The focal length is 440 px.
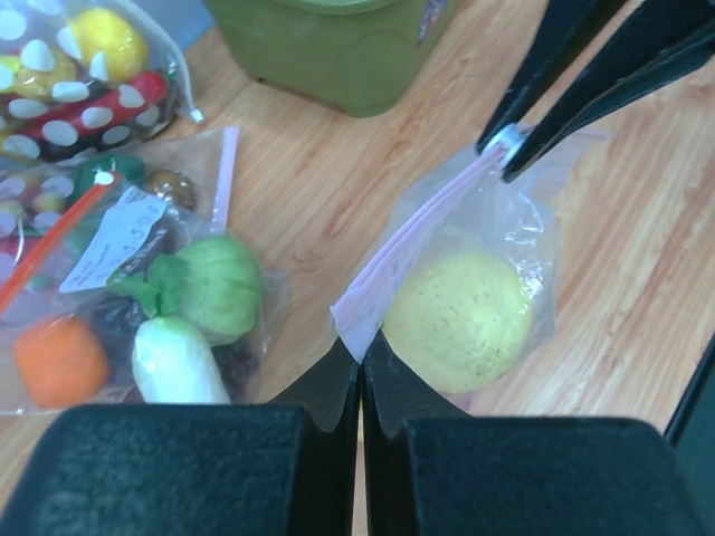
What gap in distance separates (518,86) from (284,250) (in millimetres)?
359

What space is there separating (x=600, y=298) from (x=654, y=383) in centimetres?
8.6

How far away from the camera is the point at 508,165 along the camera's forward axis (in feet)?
0.497

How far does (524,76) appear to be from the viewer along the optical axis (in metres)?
0.134

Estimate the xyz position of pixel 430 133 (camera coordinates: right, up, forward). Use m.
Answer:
(0.076, 0.160, 0.505)

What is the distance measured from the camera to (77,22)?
0.428 metres

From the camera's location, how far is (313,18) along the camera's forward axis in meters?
0.383

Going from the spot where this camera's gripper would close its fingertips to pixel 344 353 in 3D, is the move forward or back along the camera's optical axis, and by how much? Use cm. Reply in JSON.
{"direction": "back", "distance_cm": 3.9}

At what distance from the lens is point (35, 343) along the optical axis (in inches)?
12.70

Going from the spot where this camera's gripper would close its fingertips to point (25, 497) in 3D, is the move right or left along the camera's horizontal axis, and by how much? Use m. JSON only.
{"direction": "left", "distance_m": 0.022}

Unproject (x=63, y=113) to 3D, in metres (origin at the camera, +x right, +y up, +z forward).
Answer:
(-0.299, 0.157, 0.427)

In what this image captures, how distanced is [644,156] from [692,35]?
16.86 inches

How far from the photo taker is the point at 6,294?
1.108ft

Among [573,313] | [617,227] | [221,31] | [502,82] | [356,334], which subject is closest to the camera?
[356,334]

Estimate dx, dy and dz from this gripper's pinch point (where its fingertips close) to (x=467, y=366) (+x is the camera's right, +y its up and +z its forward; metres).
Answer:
(0.051, -0.026, 0.063)

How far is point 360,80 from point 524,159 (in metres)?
0.354

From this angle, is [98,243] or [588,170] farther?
[588,170]

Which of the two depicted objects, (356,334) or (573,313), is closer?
(356,334)

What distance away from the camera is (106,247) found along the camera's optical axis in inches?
14.35

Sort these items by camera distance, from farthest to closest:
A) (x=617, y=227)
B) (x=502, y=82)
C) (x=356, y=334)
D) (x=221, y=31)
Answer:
1. (x=502, y=82)
2. (x=221, y=31)
3. (x=617, y=227)
4. (x=356, y=334)

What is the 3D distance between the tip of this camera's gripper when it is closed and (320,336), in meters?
0.286

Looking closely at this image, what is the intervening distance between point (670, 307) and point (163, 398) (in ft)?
1.465

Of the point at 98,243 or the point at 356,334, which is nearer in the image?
the point at 356,334

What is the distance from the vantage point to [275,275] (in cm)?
45.1

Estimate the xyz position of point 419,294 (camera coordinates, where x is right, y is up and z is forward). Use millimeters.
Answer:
(26, -11, 213)

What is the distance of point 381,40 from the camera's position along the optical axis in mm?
410
